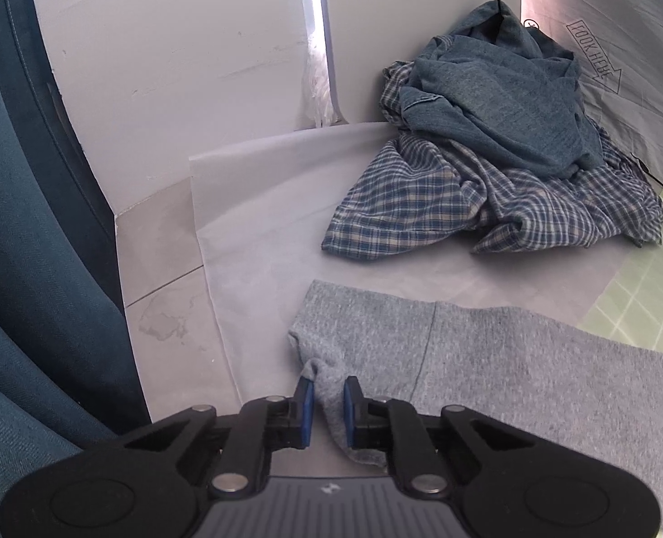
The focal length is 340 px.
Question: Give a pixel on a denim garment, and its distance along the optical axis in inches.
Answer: (502,99), 10.6 inches

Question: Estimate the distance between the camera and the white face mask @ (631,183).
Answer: I don't see any white face mask in this image.

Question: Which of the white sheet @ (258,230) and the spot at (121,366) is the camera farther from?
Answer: Comparing the white sheet @ (258,230) with the spot at (121,366), the object at greater depth is the white sheet @ (258,230).

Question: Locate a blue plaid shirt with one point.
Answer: (466,203)

